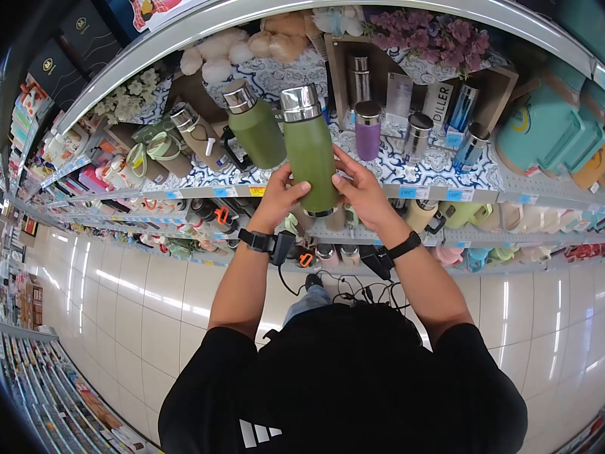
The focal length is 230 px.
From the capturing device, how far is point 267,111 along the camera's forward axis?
46.4 cm

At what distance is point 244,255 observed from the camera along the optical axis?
42.1 centimetres

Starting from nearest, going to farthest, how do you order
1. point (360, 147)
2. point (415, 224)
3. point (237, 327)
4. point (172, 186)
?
point (237, 327)
point (360, 147)
point (172, 186)
point (415, 224)

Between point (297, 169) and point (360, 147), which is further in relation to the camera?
point (360, 147)

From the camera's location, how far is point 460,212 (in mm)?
824

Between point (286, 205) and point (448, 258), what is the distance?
1.01 meters

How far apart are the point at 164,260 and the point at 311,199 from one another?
184.7 cm

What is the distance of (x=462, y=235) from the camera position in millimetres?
854

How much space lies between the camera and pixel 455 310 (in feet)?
1.06

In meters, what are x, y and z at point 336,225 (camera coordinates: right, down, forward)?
(0.144, -0.006, 0.990)

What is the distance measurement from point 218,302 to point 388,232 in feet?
1.10

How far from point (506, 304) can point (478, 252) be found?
119.22 inches

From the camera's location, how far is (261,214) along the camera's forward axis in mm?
425

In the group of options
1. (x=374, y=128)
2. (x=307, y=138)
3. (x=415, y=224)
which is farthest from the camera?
(x=415, y=224)

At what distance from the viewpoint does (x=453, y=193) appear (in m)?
0.49

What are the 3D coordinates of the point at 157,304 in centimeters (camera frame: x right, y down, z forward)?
(-131.0, 69.2, 170.5)

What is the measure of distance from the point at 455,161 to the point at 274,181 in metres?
0.45

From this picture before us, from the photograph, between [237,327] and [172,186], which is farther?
[172,186]

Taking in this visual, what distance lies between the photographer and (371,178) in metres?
0.39

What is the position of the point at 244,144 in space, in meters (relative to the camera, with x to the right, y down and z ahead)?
(-0.137, -0.189, 0.506)

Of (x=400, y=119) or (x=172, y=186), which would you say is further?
(x=172, y=186)

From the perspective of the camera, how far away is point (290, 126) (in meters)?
0.34

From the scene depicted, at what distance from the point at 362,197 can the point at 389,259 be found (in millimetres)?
120
